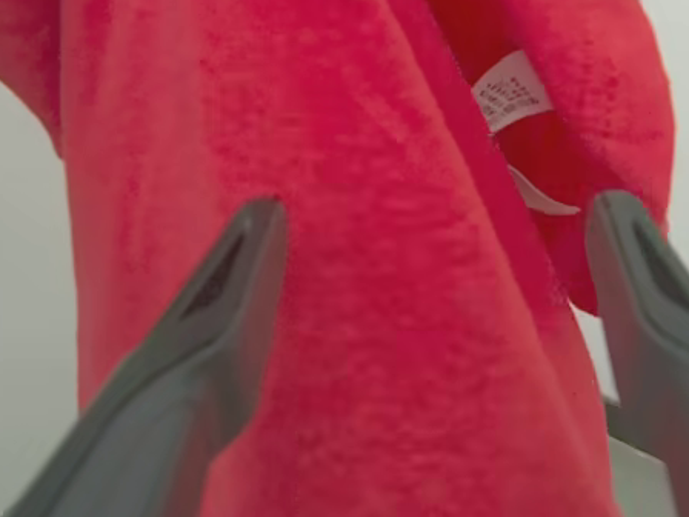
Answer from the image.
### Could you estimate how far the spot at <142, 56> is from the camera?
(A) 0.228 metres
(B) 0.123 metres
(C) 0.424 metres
(B) 0.123 metres

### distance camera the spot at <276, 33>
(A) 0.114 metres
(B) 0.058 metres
(A) 0.114 metres

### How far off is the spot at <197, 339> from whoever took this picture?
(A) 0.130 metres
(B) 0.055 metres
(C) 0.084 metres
(C) 0.084 metres

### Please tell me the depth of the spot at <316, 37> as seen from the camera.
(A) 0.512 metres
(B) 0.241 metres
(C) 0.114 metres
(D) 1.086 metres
(C) 0.114 metres

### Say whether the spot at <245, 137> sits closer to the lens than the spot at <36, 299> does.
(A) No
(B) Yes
(B) Yes

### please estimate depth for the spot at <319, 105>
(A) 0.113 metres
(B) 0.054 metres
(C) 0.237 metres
(A) 0.113 metres

